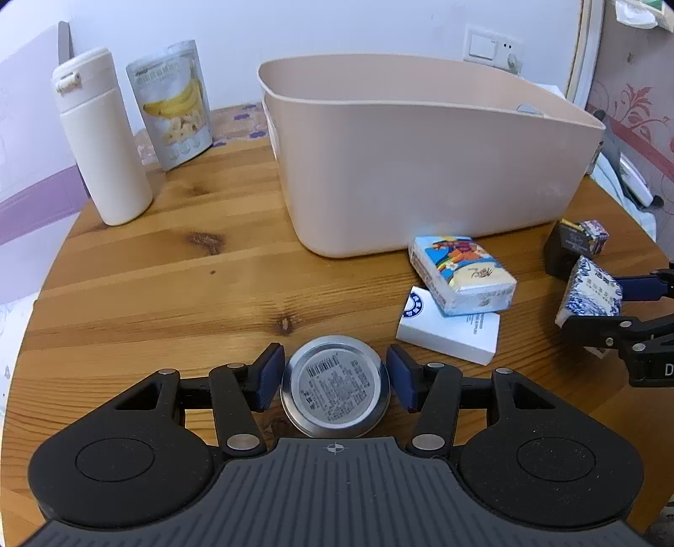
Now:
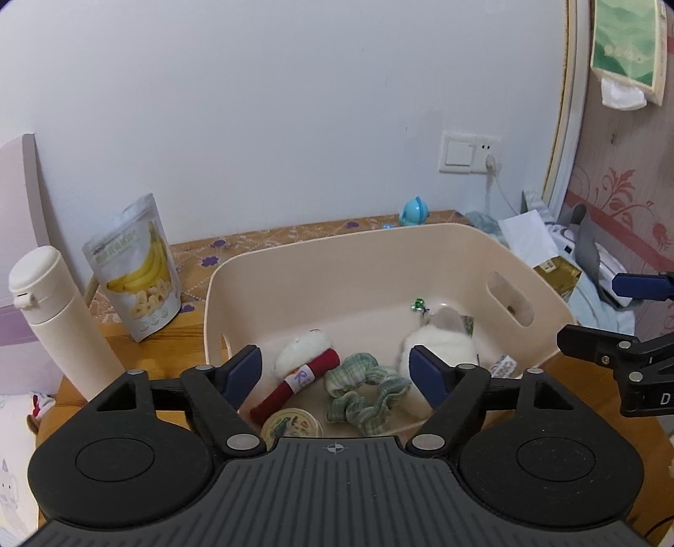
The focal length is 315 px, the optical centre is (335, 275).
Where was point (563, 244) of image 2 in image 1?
hidden
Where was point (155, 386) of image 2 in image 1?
on the gripper
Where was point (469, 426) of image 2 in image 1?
on the gripper
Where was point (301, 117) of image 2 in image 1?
out of view
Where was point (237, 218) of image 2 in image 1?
hidden
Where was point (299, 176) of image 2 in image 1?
[330, 48]
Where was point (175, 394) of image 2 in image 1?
on the gripper
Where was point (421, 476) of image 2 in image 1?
on the gripper
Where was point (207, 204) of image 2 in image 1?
[239, 71]
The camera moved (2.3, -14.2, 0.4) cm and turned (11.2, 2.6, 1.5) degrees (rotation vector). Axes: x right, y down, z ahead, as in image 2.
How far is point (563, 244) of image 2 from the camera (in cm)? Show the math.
Same point in image 1: hidden, so can't triangulate
Depth ≈ 51.7 cm
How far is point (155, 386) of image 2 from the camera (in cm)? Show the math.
Same point in image 1: it moves with the camera, so can't triangulate
Depth ≈ 8.4 cm
